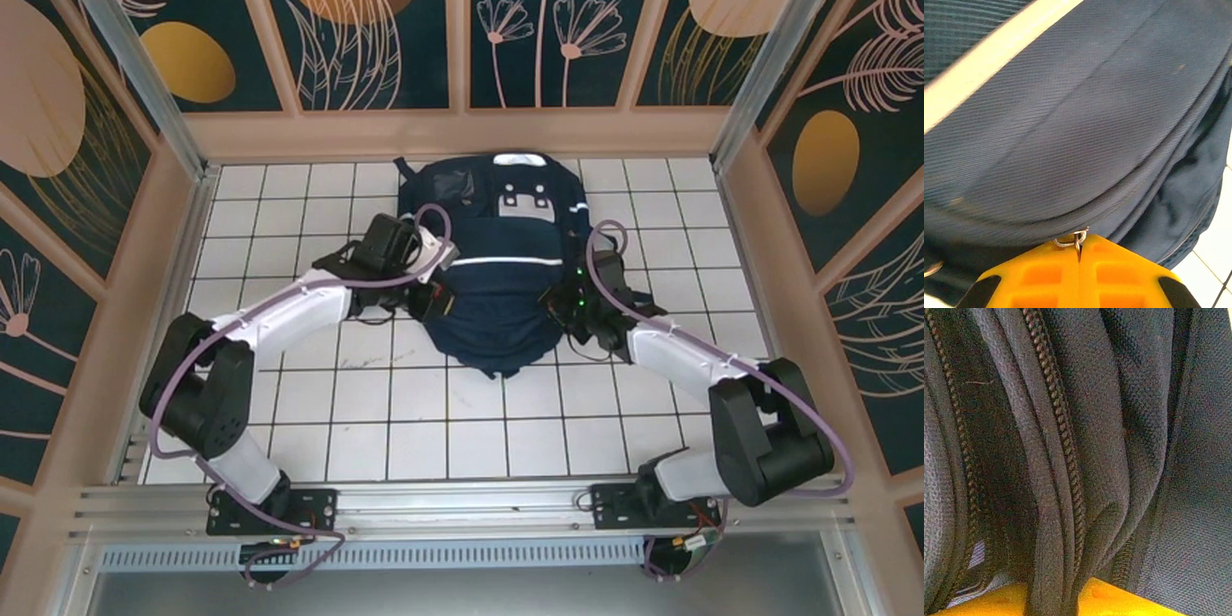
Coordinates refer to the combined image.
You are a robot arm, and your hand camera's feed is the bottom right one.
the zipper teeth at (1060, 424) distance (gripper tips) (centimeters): 5.1
